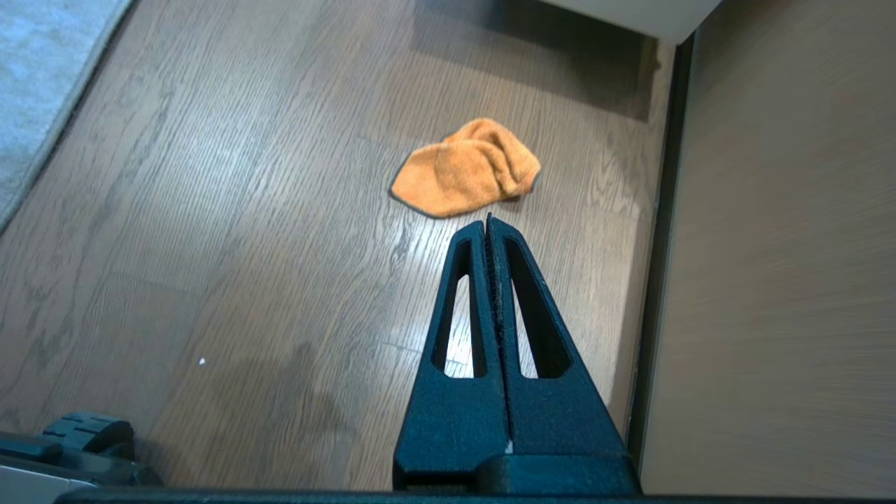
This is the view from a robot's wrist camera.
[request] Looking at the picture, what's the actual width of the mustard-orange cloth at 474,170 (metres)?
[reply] Close to 0.125 meters.
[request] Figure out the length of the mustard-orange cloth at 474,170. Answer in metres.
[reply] I'd say 0.221 meters.
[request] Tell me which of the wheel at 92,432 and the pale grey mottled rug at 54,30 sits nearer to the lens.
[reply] Pretty sure it's the wheel.
